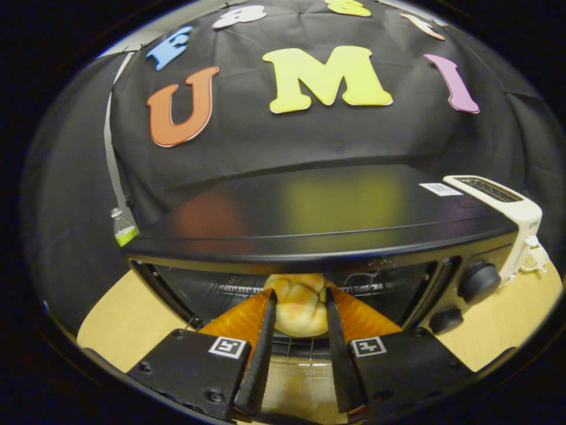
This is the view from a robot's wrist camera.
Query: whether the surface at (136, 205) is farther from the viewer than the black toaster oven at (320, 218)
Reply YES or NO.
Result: YES
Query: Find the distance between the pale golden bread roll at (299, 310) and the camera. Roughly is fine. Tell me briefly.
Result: Looks like 0.12 m.
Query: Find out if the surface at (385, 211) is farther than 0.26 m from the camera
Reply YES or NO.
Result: NO
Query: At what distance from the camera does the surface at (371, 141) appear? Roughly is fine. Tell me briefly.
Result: It's about 0.43 m away.
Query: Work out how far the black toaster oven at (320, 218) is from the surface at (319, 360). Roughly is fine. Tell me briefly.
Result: approx 0.19 m
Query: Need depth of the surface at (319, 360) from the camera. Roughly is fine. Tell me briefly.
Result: Estimated at 0.15 m.
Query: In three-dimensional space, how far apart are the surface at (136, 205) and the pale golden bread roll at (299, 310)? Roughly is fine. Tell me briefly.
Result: They're about 0.85 m apart.
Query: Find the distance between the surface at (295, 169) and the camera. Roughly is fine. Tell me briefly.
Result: The camera is 0.49 m from the surface at (295, 169).
